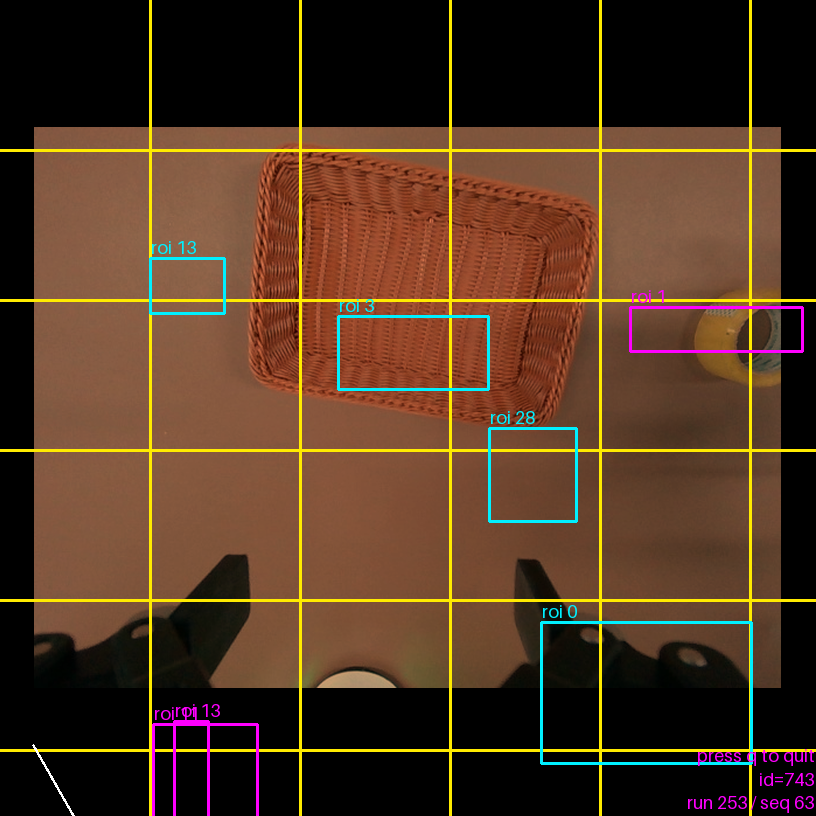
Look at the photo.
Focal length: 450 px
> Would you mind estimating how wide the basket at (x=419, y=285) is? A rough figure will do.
14 inches
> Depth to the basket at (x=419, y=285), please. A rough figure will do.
21 inches
